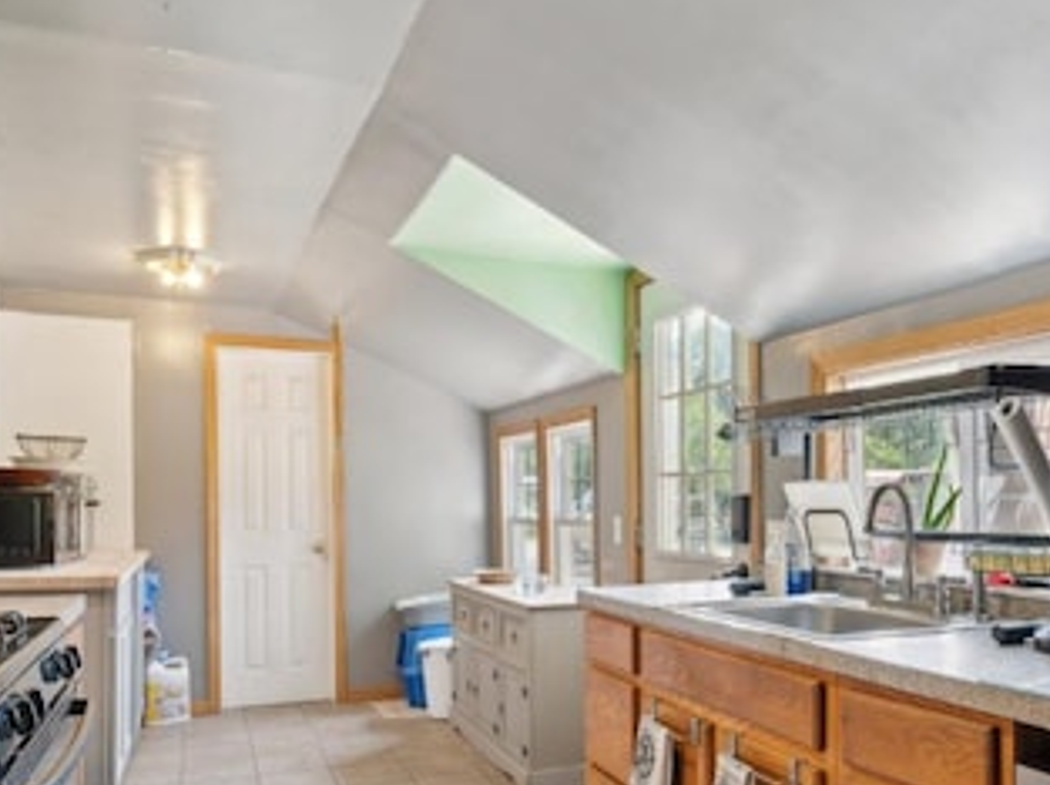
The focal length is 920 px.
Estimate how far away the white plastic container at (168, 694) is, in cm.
472.7
